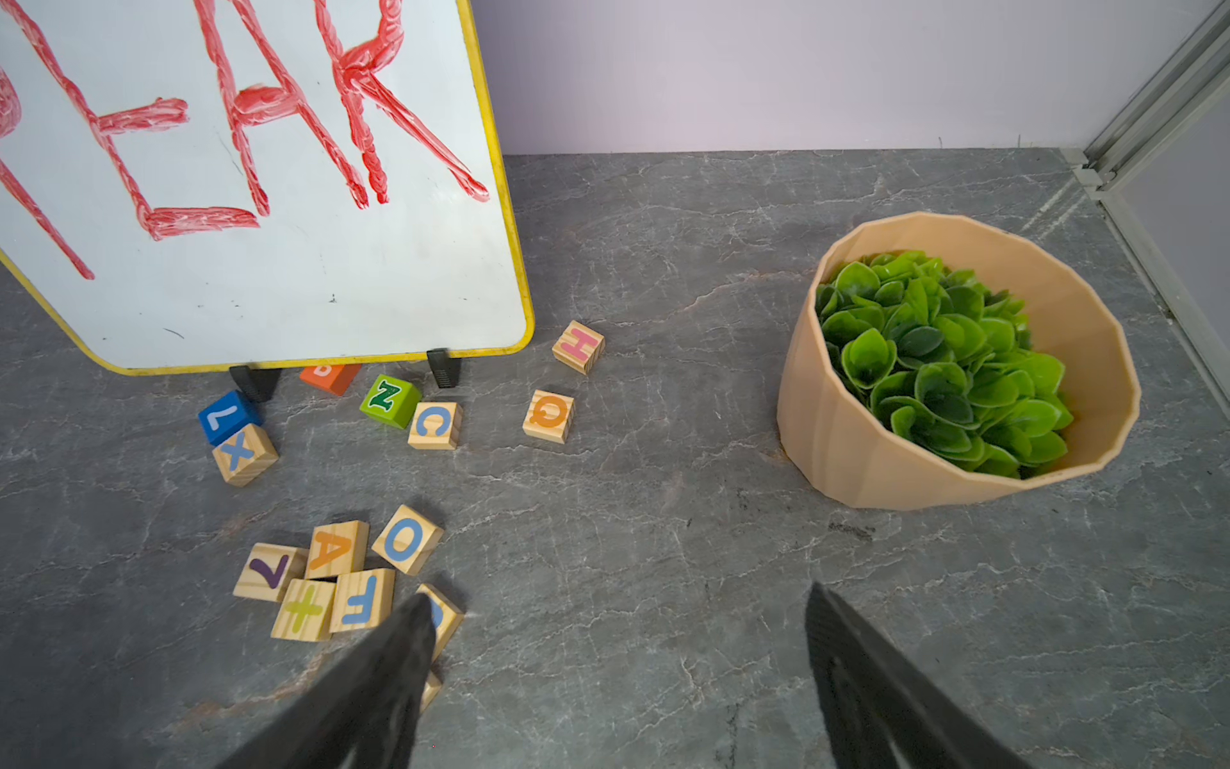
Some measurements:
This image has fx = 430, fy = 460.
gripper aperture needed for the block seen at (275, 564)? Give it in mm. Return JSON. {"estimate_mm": 37}
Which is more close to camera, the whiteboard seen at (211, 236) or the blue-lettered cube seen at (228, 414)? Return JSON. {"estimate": "whiteboard"}
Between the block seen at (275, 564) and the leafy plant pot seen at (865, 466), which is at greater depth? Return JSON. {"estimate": "block"}
